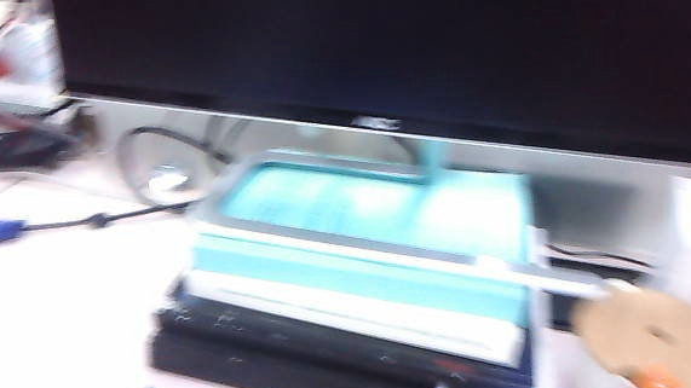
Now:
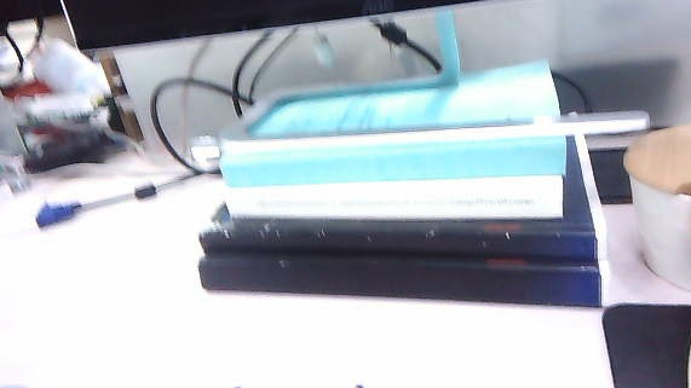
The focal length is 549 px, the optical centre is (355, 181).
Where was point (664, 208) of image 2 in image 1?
[602, 379]
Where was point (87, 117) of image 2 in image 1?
[46, 116]
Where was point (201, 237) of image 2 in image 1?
[155, 314]
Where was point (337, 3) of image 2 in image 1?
[331, 109]
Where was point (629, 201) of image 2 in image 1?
[570, 328]
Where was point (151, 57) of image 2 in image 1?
hidden
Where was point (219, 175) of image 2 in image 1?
[179, 211]
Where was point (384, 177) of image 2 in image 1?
[349, 290]
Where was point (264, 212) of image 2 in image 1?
[226, 299]
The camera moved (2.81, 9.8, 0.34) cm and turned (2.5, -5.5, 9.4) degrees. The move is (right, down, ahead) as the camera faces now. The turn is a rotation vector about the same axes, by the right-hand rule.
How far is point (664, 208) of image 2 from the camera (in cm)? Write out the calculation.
Match in image 1: (602, 379)
Lens distortion: small
Corrected for the turn = (602, 379) rotated by (-2.5, 5.5, -9.4) degrees = (707, 367)
Parallax in y = 367 - 208 = 159 px
Pixels from centre = 367 - 181 = 186 px
Depth = (focal length * move down - pixels from centre * move ahead) / parallax = (549 * 9.8 - 186 * 0.34) / 159 = (5380.2 - 63.24) / 159 = 5316.96 / 159 = 33.4 cm
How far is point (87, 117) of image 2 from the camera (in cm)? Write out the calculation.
Match in image 1: (46, 116)
Lens distortion: small
Corrected for the turn = (46, 116) rotated by (-2.5, 5.5, -9.4) degrees = (108, 187)
Parallax in y = 187 - 117 = 70 px
Pixels from centre = 187 - 181 = 6 px
Depth = (focal length * move down - pixels from centre * move ahead) / parallax = (549 * 9.8 - 6 * 0.34) / 70 = (5380.2 - 2.04) / 70 = 5378.16 / 70 = 76.8 cm
